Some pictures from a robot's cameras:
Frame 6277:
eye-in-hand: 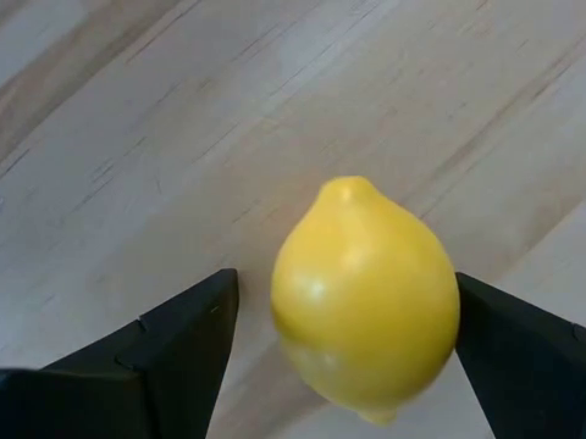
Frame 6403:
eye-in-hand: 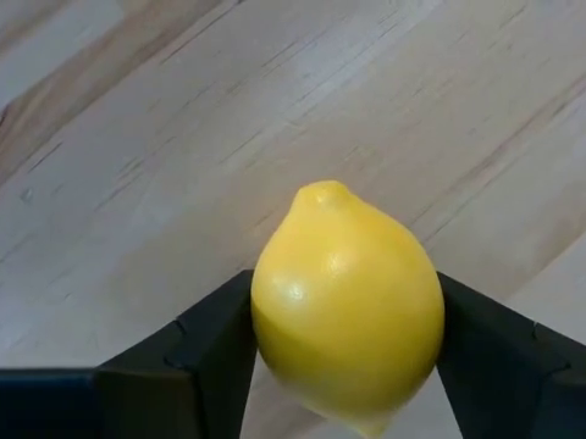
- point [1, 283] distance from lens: 3.8 inches
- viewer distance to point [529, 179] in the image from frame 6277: 4.8 inches
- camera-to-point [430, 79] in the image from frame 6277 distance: 4.3 inches
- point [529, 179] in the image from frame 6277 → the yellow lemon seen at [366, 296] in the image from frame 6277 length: 3.1 inches
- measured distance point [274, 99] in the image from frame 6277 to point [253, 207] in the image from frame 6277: 1.1 inches
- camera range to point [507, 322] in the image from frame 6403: 2.8 inches
